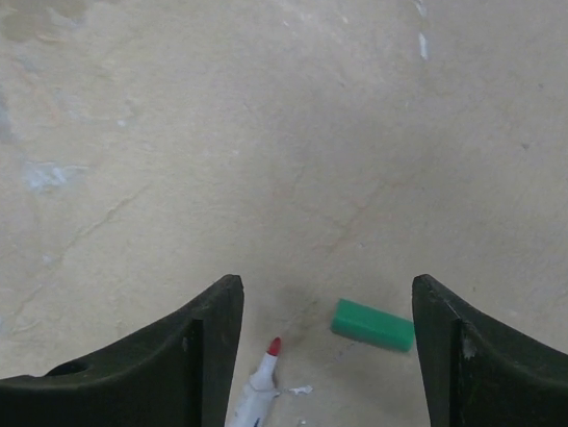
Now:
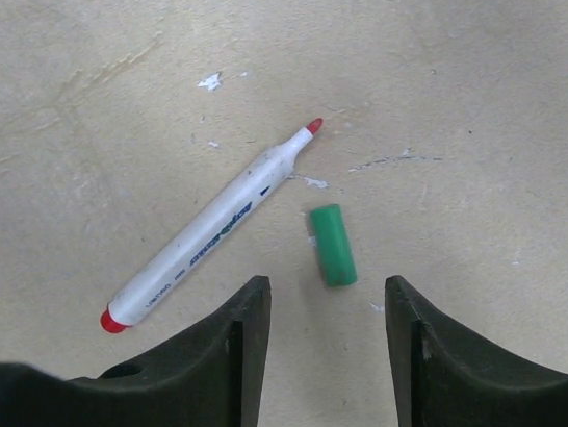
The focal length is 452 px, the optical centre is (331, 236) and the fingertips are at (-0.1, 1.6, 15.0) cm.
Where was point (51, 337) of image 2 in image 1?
out of view
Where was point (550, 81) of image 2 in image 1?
[477, 198]
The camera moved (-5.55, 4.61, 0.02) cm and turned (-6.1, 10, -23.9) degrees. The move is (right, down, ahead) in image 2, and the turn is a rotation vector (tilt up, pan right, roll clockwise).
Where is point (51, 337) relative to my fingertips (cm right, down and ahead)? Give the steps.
In image 1: out of view, so can't triangulate
Estimated depth ≈ 17.5 cm
Right of the camera ≈ -11.0 cm
Down from the camera ≈ 4.0 cm
From the fingertips = (right, down, depth) - fingertips = (-11.0, 4.0, 17.5) - (-0.1, 1.6, 15.0) = (-10.9, 2.4, 2.5) cm
Between the fingers? no
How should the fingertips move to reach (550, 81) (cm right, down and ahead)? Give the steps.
In image 1: (477, 198)
Lens distortion: small
With the camera's turn undone = (477, 198) rotated by (6.1, -10, 23.9) degrees = (409, 198)
Parallax in x = 409 - 550 = -141 px
Pixels from centre = 409 - 331 = 78 px
Depth = (focal length * move right - pixels from centre * move ahead) / parallax = (452 * (-5.55) - 78 * 0.02) / (-141) = (-2508.6 - 1.56) / (-141) = -2510.16 / (-141) = 17.8 cm
Right of the camera = (x - centre x) * depth / focal length = (550 - 331) * 17.8 / 452 = 8.6 cm
Down from the camera = (y - centre y) * depth / focal length = (81 - 236) * 17.8 / 452 = -6.1 cm
From the fingertips = (right, down, depth) - fingertips = (8.6, -6.1, 17.8) - (-0.1, 1.6, 15.0) = (8.7, -7.7, 2.8) cm
Between the fingers? no
